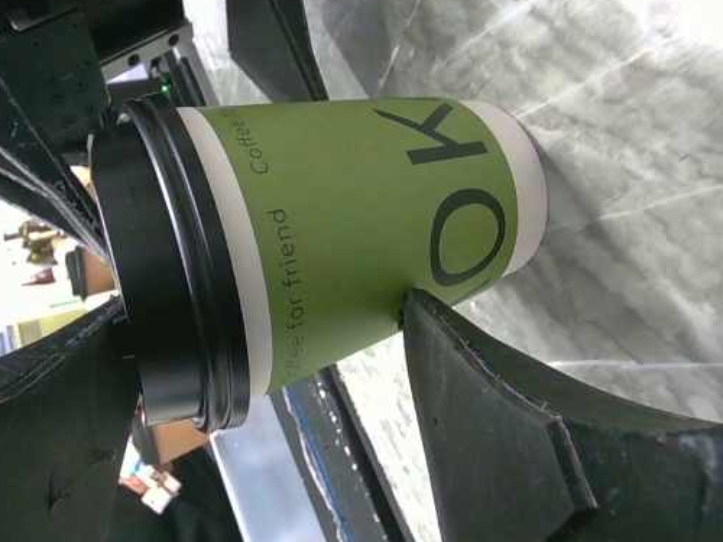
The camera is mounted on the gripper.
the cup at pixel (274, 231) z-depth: 12.2cm
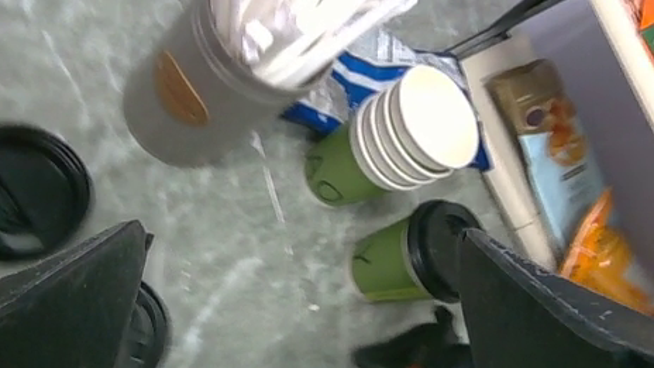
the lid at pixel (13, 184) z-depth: 36.7cm
